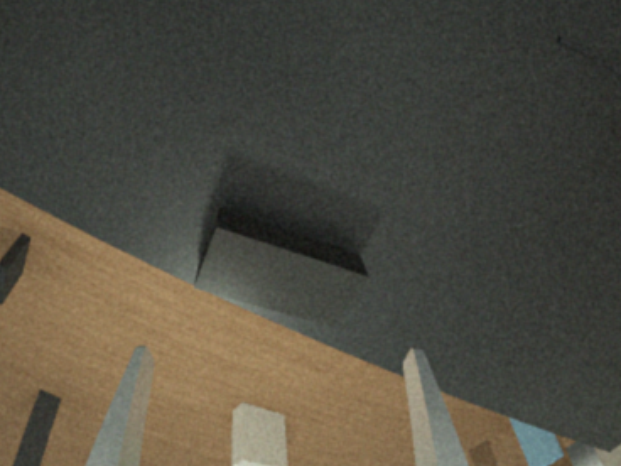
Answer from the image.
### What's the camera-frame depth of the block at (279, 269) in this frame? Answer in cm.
22.2 centimeters

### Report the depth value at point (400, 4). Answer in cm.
17.2 centimeters

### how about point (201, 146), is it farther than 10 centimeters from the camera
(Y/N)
Y

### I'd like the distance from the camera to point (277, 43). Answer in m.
0.177 meters

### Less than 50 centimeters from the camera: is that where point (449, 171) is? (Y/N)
Y

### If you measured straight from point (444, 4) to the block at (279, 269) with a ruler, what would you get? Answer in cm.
17.6 centimeters

